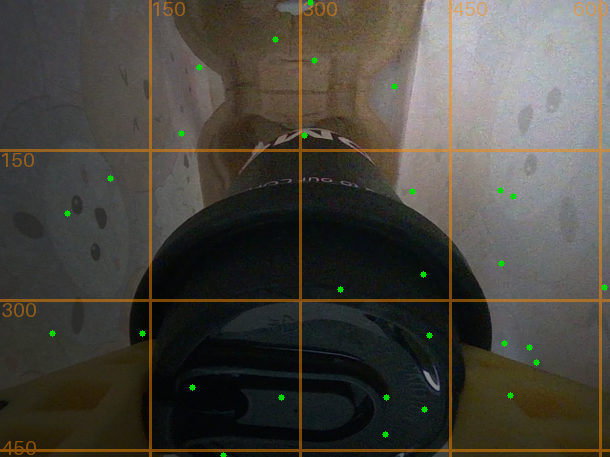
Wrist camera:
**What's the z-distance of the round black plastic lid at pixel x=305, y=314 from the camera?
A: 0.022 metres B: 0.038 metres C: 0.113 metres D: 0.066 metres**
D

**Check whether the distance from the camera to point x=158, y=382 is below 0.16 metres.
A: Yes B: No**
A

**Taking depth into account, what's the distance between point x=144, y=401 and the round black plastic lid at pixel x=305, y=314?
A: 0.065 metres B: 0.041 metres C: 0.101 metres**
B

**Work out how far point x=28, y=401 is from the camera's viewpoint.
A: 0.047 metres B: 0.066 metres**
B

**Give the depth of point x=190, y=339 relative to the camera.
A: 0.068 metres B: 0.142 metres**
A

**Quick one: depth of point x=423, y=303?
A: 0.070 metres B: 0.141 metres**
A

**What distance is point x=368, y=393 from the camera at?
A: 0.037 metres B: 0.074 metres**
B

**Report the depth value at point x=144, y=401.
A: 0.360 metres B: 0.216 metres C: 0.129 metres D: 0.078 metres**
D

